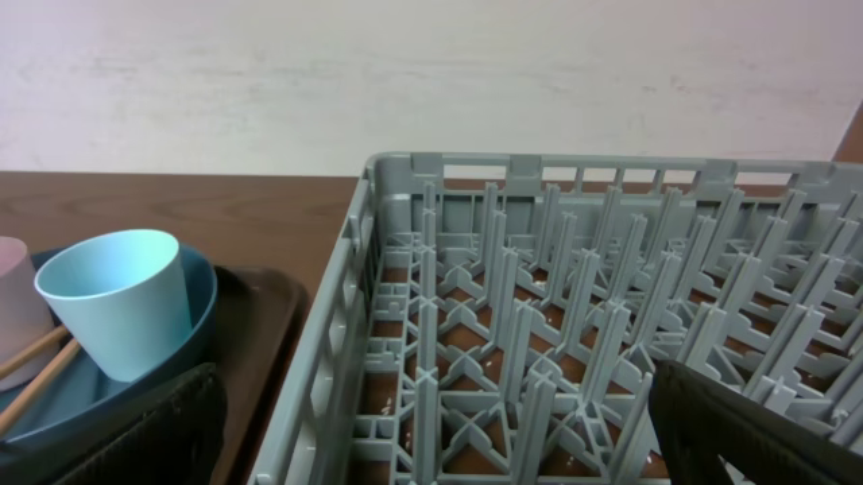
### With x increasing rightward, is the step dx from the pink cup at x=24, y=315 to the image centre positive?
yes

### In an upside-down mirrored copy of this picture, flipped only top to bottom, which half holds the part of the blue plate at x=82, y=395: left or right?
left

